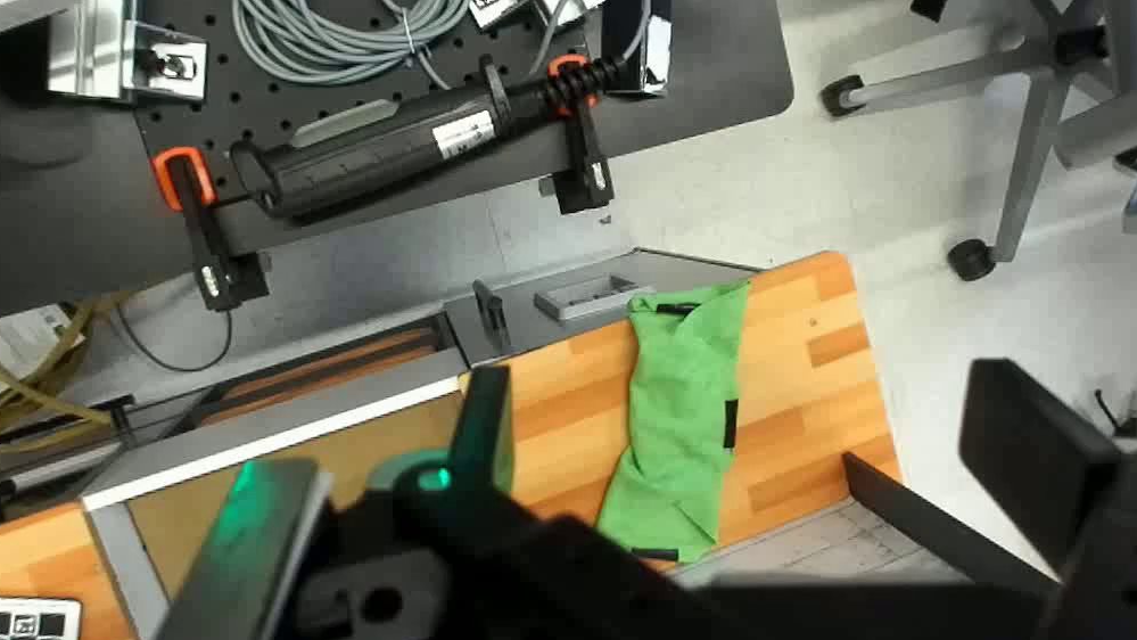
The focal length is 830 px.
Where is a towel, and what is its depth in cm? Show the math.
Pixel: (677, 413)
Opposite edges: (629, 409), (736, 425)
Size in pixels = √((736 - 629)² + (425 - 409)²) = 108 px
True size ≈ 10.3 cm
Distance = focal length · true size / size in pixels = 830 · 10.3 / 108 = 79.2 cm
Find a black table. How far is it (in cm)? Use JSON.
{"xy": [659, 129], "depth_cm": 66.3}
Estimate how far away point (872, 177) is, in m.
1.488
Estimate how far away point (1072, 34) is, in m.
1.292
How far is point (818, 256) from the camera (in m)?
0.812
